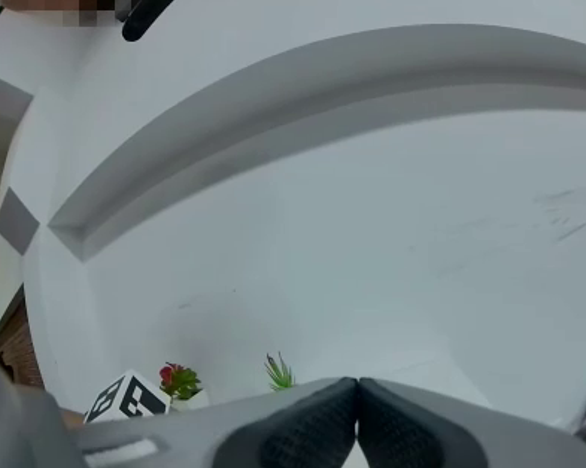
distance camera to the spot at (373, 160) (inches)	20.1
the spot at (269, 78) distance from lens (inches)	20.0
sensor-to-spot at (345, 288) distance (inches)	19.2
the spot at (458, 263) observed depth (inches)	16.1
